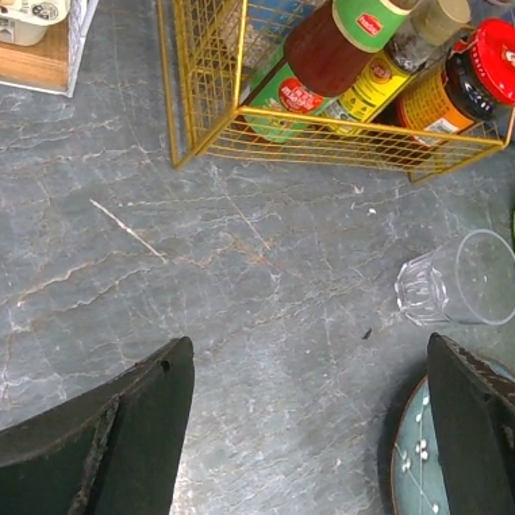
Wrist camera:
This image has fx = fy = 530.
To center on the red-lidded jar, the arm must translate right.
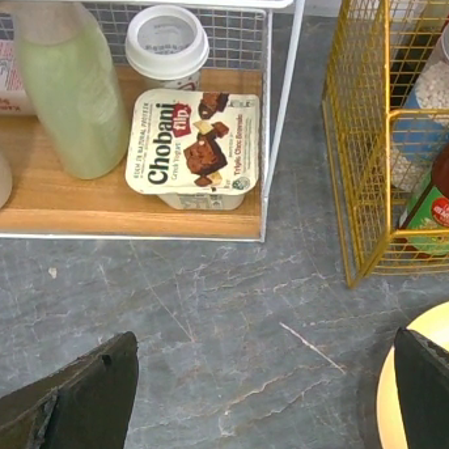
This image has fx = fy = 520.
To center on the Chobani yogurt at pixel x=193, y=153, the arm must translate left.
